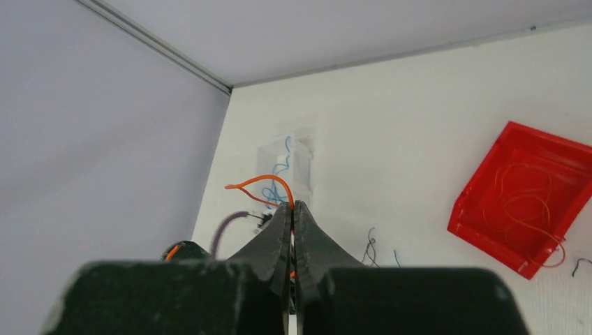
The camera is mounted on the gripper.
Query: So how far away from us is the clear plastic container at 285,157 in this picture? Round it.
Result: 0.73 meters
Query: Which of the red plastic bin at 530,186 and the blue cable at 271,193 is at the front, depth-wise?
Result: the red plastic bin
